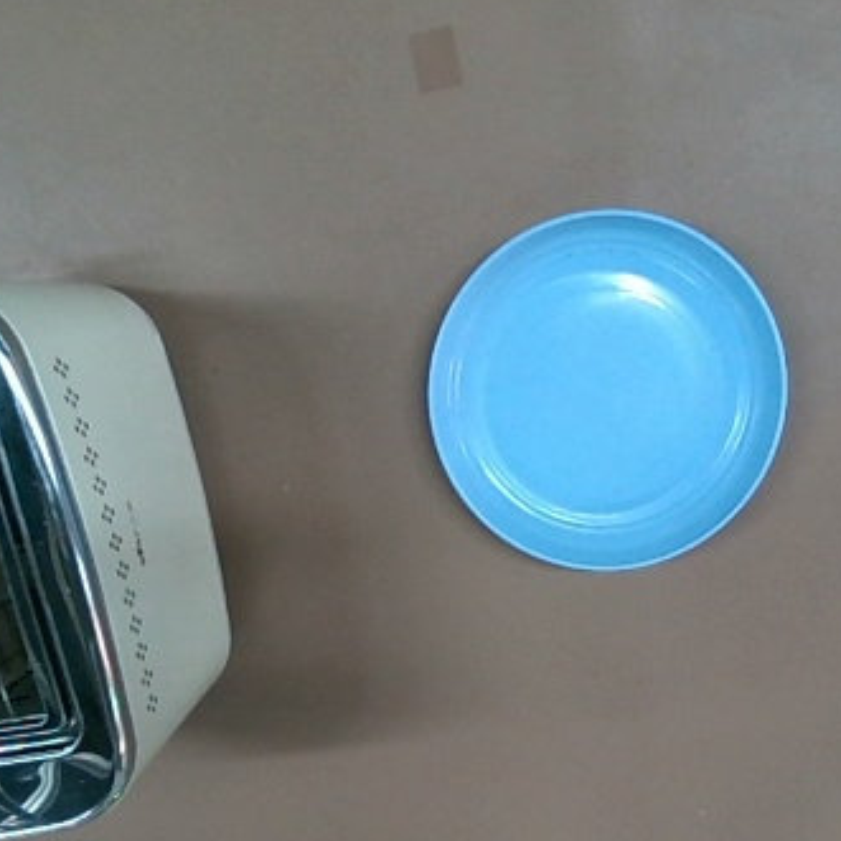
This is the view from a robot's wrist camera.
**With the gripper opened to 8.5 cm, will the blue plate fit between the fingers?**
No.

**Tell me: the toaster or the blue plate, which is nearer the camera?**
The toaster.

**How far would I have to move to get from the toaster at x=135, y=560 to the blue plate at x=608, y=387 in a straight line? (Unit: cm)**
~27.0 cm.

